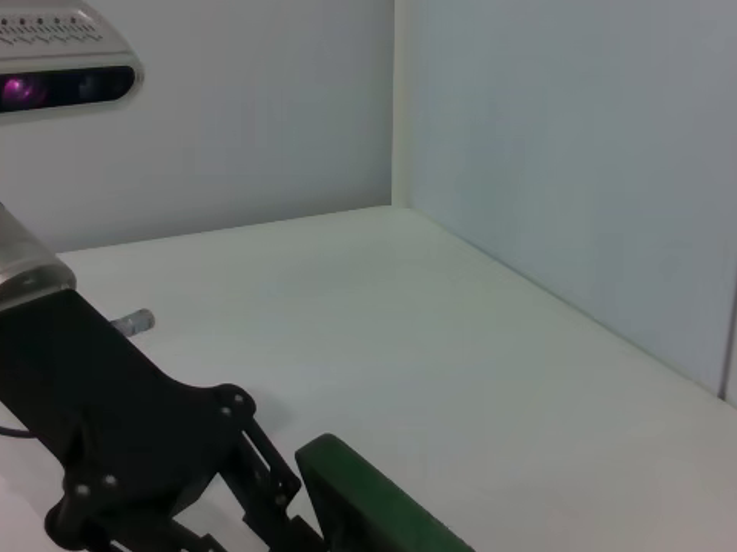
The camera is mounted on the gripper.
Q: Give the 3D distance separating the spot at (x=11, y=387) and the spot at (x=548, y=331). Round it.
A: About 39 cm.
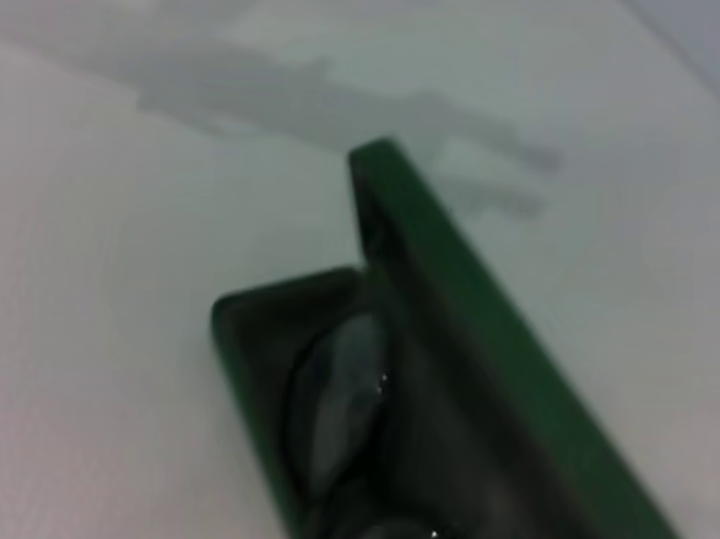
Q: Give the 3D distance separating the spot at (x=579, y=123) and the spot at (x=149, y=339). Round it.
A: About 26 cm.
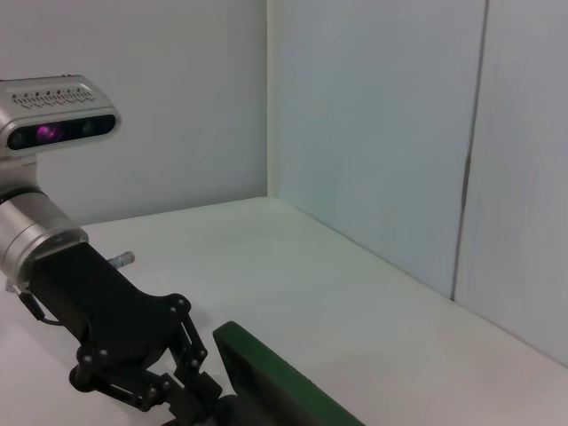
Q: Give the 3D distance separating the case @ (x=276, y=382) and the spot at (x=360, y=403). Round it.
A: About 11 cm.
